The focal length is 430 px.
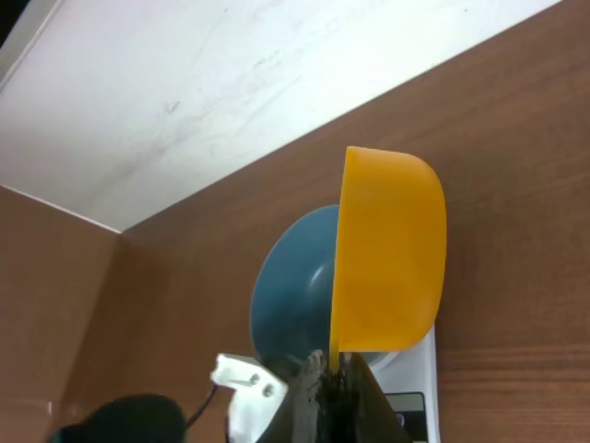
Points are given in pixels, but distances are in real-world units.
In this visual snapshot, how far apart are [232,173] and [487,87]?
0.511 m

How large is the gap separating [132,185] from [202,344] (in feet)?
1.413

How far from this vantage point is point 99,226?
1.115 meters

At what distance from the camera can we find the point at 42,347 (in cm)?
95.3

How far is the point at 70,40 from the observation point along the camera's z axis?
24.83 inches

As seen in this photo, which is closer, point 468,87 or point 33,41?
point 468,87

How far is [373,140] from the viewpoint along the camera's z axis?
59.0cm

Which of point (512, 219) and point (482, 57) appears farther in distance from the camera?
point (482, 57)

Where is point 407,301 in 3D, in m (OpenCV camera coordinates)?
(0.024, 0.017, 0.090)

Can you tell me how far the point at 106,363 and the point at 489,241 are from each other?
770mm

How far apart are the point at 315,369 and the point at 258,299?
14.85 inches

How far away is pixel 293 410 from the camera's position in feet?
0.218

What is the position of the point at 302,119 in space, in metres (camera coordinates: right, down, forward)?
(0.013, -0.166, 0.695)

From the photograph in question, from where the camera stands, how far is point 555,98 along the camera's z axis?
412 mm

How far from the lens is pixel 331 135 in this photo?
669 millimetres

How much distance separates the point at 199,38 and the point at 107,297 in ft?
2.168

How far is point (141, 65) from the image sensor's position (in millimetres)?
650

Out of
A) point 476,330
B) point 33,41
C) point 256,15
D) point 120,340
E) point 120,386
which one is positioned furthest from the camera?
point 120,340

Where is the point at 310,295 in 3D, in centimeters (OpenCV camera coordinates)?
(1.8, 8.2, 47.5)

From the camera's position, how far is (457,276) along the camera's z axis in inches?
16.05

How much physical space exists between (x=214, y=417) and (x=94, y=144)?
0.547 meters

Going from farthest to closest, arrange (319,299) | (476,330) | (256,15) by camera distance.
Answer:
(256,15) → (319,299) → (476,330)

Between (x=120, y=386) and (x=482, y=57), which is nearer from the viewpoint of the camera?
(x=482, y=57)
